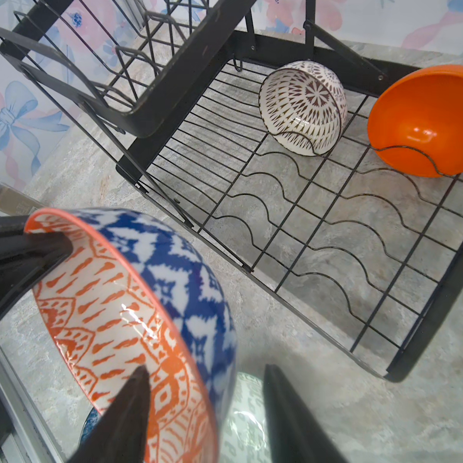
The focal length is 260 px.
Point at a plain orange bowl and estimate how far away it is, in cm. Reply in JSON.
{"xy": [441, 111], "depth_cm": 25.9}
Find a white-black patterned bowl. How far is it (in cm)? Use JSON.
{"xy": [302, 95], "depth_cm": 34.1}
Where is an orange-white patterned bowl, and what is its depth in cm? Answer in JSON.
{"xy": [112, 328], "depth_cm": 15.7}
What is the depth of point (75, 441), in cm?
34.4
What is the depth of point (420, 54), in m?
0.367
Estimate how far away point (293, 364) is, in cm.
29.0
